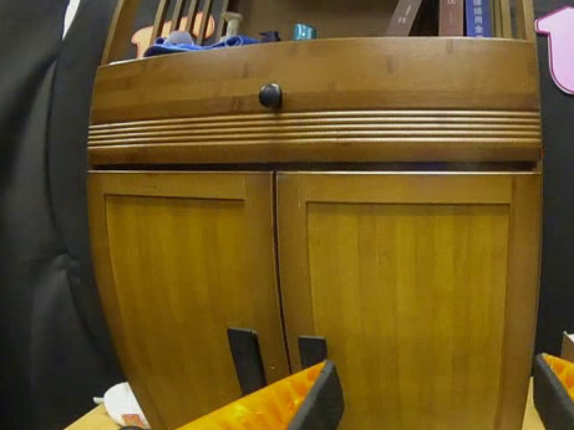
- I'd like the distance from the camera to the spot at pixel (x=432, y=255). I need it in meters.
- Roughly 0.384m from the viewpoint.
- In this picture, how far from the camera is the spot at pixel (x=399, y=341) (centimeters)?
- The spot at pixel (x=399, y=341) sits about 40.9cm away.
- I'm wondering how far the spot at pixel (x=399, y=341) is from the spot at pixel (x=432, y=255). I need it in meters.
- roughly 0.119m
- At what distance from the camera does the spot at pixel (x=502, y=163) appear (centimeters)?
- Roughly 35.4cm.
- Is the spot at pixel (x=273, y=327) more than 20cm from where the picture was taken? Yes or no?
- Yes.
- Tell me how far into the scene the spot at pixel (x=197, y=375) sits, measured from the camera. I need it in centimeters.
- Its depth is about 51.0cm.
